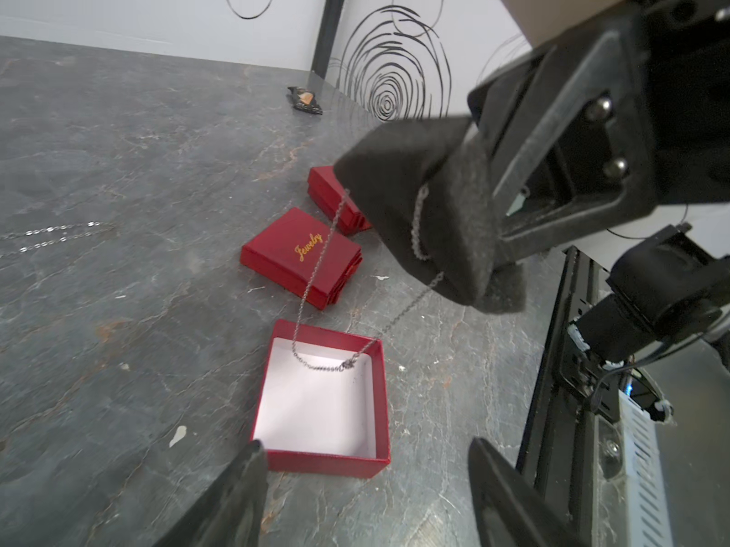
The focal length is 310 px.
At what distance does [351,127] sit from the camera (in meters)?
0.61

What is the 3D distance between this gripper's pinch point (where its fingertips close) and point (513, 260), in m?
0.08

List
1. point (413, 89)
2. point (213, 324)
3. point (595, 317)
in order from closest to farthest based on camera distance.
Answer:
point (213, 324) < point (595, 317) < point (413, 89)

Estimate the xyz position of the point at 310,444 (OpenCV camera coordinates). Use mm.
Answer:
(-35, 104, 198)

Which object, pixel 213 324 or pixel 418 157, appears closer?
pixel 418 157

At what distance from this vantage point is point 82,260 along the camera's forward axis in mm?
224

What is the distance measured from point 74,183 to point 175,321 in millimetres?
165

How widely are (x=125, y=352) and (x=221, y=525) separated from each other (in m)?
0.18

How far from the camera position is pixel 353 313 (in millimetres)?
288

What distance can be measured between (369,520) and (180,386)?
13.9 cm

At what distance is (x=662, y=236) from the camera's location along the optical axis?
30.8 centimetres

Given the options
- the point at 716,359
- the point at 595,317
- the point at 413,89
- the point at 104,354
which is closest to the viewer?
the point at 104,354

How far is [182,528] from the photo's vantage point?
0.06 m

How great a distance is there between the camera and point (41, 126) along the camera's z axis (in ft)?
0.97

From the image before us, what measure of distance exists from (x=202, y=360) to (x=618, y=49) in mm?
251

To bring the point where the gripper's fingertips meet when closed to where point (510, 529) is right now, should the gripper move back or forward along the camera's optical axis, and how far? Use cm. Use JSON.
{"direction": "back", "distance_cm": 2.7}

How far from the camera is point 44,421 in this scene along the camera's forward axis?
0.16 m

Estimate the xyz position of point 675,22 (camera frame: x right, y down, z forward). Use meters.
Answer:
(0.097, -0.073, 0.095)

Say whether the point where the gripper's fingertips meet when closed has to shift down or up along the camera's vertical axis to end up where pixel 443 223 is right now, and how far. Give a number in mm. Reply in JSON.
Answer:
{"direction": "up", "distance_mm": 63}

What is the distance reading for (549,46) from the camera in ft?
0.38

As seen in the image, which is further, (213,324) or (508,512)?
(213,324)

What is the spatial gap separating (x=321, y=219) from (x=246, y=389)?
21.2 centimetres

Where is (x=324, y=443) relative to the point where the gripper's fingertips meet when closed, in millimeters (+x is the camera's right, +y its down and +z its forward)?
(-27, 54, 107)

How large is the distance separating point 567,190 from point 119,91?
1.652 ft

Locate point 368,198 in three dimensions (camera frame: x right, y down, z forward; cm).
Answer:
(0.1, -2.3, 9.8)

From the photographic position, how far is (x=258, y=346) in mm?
230

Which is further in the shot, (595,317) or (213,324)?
(595,317)
